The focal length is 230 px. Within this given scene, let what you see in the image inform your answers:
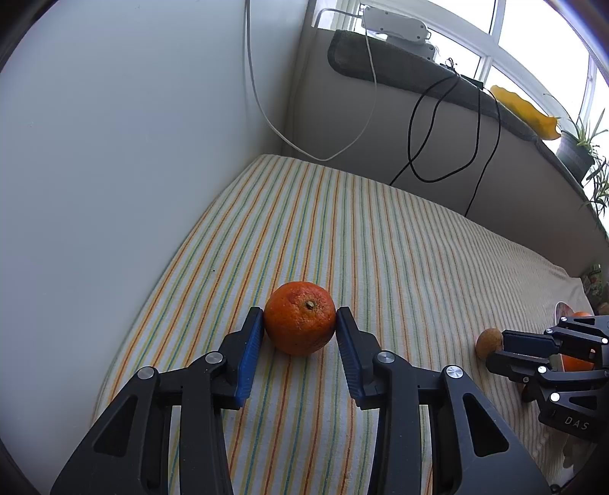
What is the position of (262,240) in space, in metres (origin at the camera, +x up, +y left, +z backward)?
(0.009, 0.027, -0.170)

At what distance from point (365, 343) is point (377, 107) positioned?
35.7 cm

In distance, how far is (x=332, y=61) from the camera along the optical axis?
0.265 meters

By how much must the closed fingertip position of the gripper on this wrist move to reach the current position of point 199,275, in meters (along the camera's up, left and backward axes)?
(0.020, 0.065, -0.011)

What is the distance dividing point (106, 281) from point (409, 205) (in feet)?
0.913

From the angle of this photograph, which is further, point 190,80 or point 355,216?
point 355,216

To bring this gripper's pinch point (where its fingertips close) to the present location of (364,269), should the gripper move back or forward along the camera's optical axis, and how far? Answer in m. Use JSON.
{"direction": "forward", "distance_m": 0.038}

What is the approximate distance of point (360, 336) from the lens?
0.092 metres

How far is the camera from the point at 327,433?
8.9cm

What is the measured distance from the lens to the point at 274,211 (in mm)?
194

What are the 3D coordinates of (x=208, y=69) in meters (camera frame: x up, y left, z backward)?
(0.118, 0.059, -0.107)

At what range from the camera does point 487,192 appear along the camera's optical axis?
1.141 feet

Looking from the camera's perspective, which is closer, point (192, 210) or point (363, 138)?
point (192, 210)

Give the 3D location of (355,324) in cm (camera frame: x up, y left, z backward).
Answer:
(-3.2, -2.5, -10.0)

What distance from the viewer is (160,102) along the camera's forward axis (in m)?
0.084

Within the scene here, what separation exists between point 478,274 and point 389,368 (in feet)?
0.628

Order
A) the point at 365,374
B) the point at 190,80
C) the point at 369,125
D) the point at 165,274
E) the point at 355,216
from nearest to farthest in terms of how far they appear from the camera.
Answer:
the point at 365,374 → the point at 190,80 → the point at 165,274 → the point at 355,216 → the point at 369,125

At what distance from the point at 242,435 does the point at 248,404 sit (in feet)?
0.055

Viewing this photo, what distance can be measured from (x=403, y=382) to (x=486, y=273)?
0.210 m

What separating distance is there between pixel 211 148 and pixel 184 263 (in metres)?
0.088

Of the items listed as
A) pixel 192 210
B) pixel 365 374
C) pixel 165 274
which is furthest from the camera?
pixel 192 210

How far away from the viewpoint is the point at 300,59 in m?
0.279

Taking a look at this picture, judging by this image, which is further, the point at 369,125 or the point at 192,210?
the point at 369,125

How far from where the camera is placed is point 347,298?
0.149m

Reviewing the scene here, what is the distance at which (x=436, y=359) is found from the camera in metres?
0.125

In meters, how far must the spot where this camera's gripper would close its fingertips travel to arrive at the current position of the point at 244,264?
0.050

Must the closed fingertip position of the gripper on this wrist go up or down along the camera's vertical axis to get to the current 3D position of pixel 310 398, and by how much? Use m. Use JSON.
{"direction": "down", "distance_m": 0.038}
